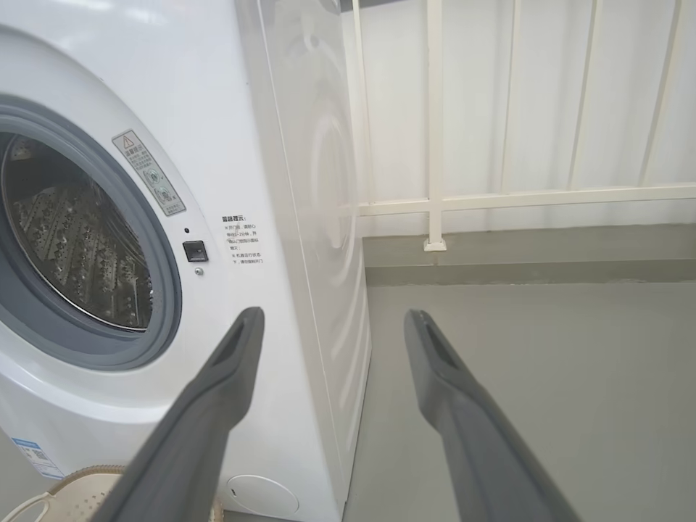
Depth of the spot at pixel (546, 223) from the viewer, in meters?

about 1.283 m

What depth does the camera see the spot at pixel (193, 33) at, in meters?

about 0.252 m

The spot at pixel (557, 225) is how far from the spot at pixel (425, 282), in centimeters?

about 51.5 cm

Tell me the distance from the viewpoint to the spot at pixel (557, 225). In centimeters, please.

about 127.9 cm

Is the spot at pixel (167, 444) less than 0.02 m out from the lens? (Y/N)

N

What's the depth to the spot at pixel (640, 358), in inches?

about 30.6 in

